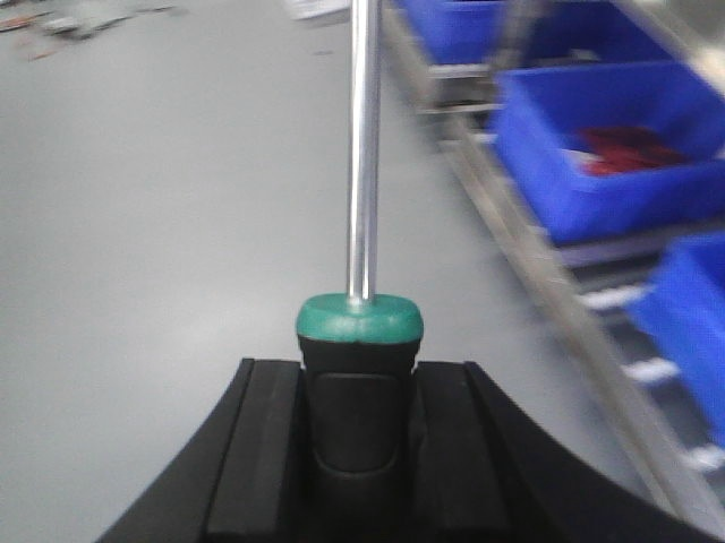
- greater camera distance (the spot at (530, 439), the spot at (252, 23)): The spot at (252, 23).
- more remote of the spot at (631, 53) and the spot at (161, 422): The spot at (631, 53).
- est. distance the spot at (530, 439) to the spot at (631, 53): 1.72 metres.
